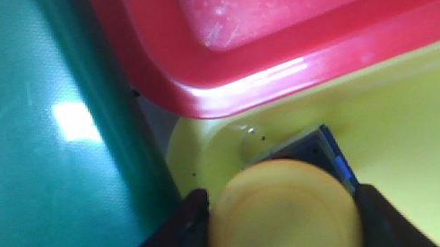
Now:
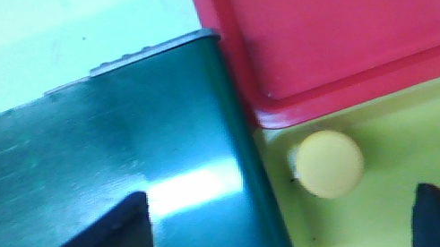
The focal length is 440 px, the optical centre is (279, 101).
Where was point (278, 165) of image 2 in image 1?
[226, 167]
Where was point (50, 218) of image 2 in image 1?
out of view
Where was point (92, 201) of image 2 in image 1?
out of view
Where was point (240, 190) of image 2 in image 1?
out of view
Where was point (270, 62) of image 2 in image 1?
out of view
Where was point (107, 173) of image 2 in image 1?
out of view
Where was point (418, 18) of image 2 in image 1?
out of view
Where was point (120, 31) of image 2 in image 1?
out of view
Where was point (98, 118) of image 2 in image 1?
out of view
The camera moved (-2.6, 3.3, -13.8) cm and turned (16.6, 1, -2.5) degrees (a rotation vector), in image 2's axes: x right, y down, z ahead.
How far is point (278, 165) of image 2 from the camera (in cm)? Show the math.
Same point in image 1: (226, 167)
Lens distortion: small
Corrected for the turn = (226, 167) rotated by (-16.6, -1, 2.5) degrees = (207, 305)
Disparity in y = 305 - 165 = 140 px
Pixels from centre = 305 - 101 = 204 px
Depth = (focal length * move down - pixels from centre * move ahead) / disparity = (440 * 3.3 - 204 * (-13.8)) / 140 = (1452 - (-2815.2)) / 140 = 4267.2 / 140 = 30.5 cm
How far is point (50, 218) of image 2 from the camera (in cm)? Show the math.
Same point in image 1: out of view, so can't triangulate
Estimated depth: about 26.0 cm
